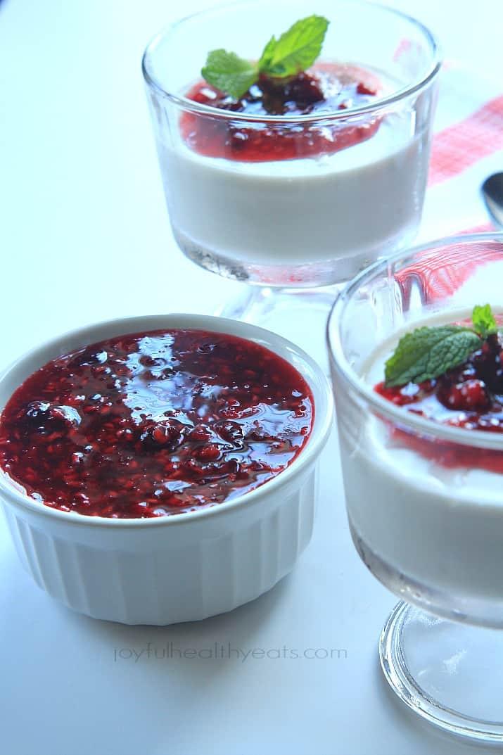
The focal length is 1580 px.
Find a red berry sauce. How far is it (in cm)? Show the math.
Pixel: (289, 104)
Edges: (182, 134), (377, 96)
Size in pixels = √((377 − 182)² + (134 − 96)²) = 199 px
Real size ≈ 6.2 cm
Depth = focal length × real size ÷ size in pixels = 1580 × 6.2 ÷ 199 = 49.2 cm
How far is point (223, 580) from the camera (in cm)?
42.0
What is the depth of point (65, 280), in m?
0.552
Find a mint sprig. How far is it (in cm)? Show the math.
Pixel: (270, 59)
Edges: (208, 83), (325, 33)
Size in pixels = √((325 − 208)² + (83 − 33)²) = 127 px
Real size ≈ 4.1 cm
Depth = focal length × real size ÷ size in pixels = 1580 × 4.1 ÷ 127 = 51.0 cm
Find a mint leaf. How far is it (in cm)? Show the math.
Pixel: (430, 353)
Edges: (384, 373), (476, 333)
Size in pixels = √((476 − 384)² + (373 − 333)²) = 100 px
Real size ≈ 2.5 cm
Depth = focal length × real size ÷ size in pixels = 1580 × 2.5 ÷ 100 = 39.5 cm
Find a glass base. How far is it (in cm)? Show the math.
Pixel: (288, 314)
Edges: (221, 305), (326, 324)
Size in pixels = √((326 − 221)² + (324 − 305)²) = 107 px
Real size ≈ 3.8 cm
Depth = focal length × real size ÷ size in pixels = 1580 × 3.8 ÷ 107 = 56.1 cm
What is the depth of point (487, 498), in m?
0.363
